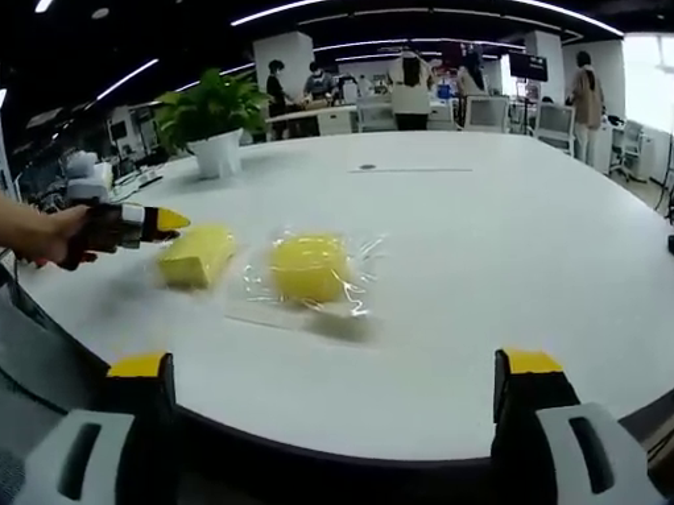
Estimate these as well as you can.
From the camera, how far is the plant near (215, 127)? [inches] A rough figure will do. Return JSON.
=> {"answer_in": 26}
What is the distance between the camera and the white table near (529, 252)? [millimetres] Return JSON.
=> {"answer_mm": 281}
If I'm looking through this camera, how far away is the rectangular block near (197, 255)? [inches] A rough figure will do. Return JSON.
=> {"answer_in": 11}
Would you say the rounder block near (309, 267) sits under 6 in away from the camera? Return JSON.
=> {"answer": false}
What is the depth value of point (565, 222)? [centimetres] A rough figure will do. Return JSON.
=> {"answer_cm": 32}
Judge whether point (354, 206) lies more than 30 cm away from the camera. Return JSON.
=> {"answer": true}
